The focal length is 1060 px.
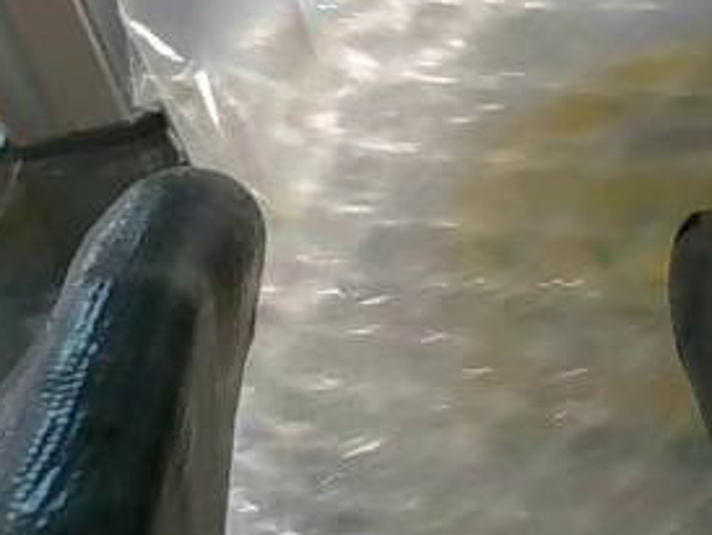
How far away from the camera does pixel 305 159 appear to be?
125 mm

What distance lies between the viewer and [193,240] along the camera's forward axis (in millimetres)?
85

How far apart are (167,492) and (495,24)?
0.064m

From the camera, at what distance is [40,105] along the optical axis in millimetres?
677

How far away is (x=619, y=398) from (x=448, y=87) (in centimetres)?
4.3

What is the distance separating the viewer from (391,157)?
0.390ft

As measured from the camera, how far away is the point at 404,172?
0.119 meters

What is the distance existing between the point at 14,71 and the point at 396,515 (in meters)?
0.588

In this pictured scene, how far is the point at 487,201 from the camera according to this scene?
0.385 feet

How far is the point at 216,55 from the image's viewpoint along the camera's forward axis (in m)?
0.128

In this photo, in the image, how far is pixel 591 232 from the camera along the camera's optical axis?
11.7 centimetres

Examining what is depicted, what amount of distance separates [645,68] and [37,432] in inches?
2.79

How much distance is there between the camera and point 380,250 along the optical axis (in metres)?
0.124

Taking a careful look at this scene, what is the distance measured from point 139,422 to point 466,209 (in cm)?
6.1

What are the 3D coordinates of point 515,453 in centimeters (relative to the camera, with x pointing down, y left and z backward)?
(2.2, -1.9, -13.3)

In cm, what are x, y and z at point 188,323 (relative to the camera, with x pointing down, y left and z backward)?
(0.4, 1.1, -7.2)

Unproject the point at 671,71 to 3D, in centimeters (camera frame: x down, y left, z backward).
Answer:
(-2.0, -3.2, -10.6)

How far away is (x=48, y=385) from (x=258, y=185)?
0.068 meters
